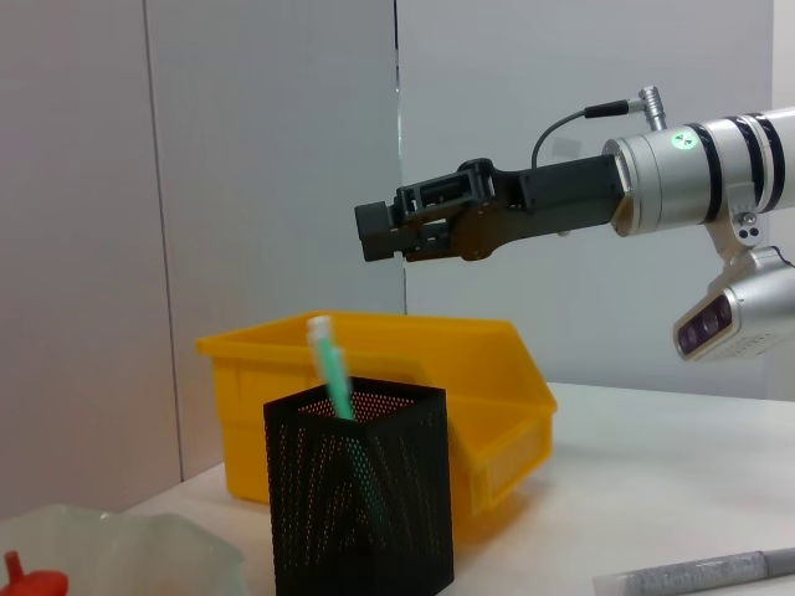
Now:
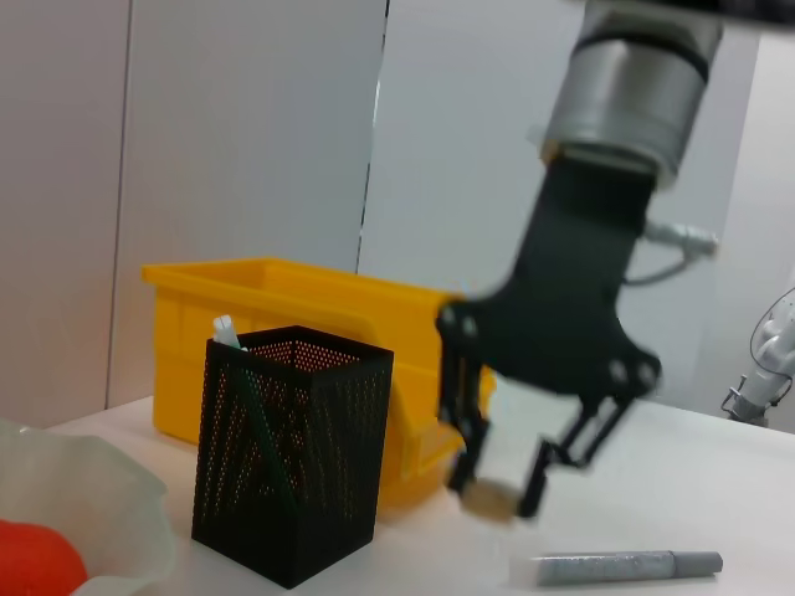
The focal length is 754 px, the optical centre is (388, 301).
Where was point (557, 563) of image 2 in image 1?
[642, 579]
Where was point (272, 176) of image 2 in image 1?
[308, 233]
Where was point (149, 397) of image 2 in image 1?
[221, 464]
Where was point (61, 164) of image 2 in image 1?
[108, 256]
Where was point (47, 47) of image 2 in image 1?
[81, 150]
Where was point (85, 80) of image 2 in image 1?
[119, 174]
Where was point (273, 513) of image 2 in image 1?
[351, 566]
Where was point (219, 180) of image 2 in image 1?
[258, 245]
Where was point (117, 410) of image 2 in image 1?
[193, 481]
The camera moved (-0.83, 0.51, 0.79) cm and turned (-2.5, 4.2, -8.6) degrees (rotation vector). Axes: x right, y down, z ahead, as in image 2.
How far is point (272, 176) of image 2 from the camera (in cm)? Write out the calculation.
Same point in image 1: (308, 233)
Lens distortion: small
With the camera's turn undone = (308, 233) rotated by (2.5, -4.2, 8.6) degrees = (265, 183)
Parallax in x = 265 - 272 = -7 px, too small to triangulate
Depth: about 71.6 cm
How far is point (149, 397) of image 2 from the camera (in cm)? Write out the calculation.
Same point in image 1: (221, 464)
Lens distortion: small
With the camera's turn undone = (221, 464) rotated by (2.5, -4.2, 8.6) degrees = (143, 402)
Parallax in x = 143 - 149 = -6 px, too small to triangulate
Depth: about 61.0 cm
